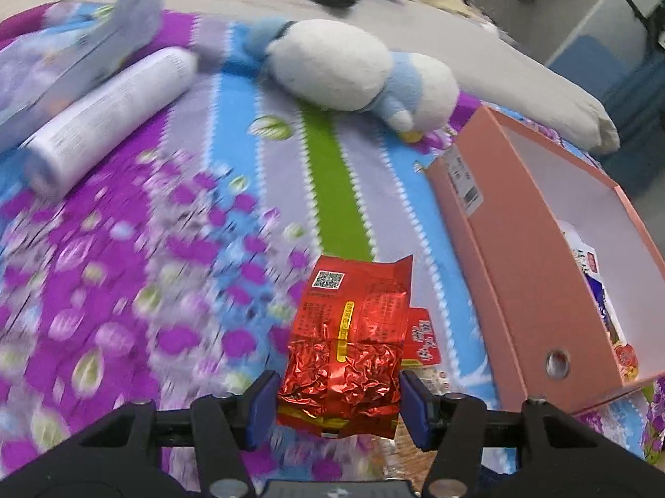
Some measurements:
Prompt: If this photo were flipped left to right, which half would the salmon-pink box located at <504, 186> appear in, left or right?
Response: Left.

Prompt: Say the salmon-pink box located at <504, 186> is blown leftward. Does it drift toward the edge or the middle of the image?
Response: The middle.

